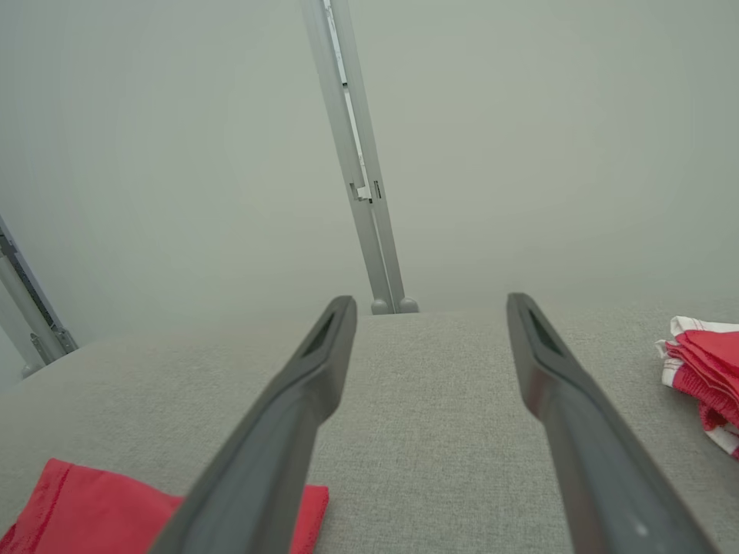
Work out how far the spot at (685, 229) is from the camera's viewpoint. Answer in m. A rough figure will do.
0.62 meters
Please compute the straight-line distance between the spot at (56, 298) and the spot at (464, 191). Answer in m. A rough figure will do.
1.20 meters
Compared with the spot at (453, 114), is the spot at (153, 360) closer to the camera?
Yes
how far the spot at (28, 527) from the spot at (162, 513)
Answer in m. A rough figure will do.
0.09 meters
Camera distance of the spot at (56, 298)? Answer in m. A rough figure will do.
1.18 meters
